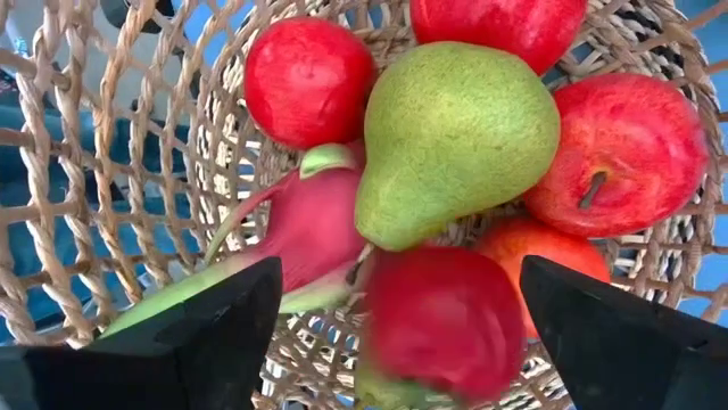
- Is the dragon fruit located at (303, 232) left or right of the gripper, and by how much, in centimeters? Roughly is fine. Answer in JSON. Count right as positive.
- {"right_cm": -4}
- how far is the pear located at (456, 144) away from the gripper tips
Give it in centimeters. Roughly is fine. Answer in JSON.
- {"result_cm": 5}
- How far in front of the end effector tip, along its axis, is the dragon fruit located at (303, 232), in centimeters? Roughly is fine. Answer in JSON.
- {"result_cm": 7}
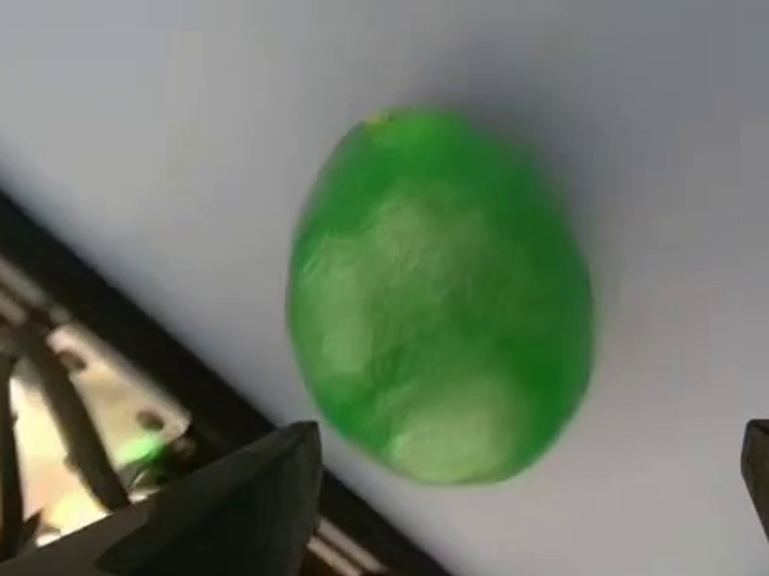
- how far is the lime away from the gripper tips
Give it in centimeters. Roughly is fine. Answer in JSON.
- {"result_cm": 3}
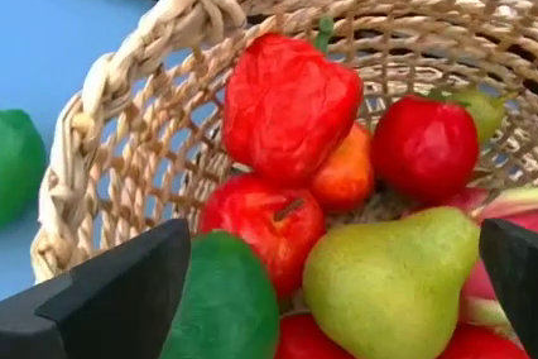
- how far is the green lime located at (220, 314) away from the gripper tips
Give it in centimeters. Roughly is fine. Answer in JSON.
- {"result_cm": 9}
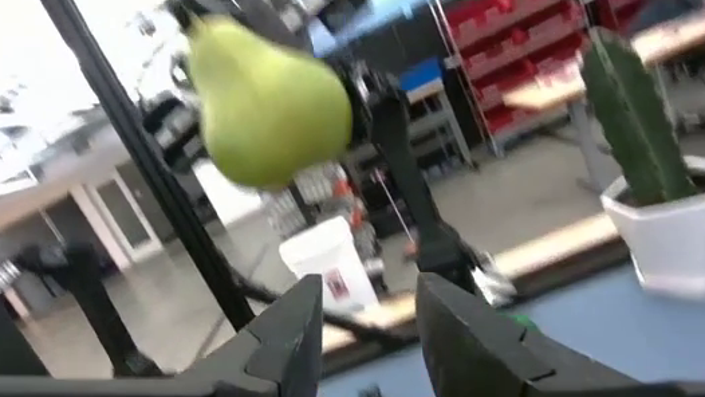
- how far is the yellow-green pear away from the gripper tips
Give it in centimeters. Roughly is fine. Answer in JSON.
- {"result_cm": 13}
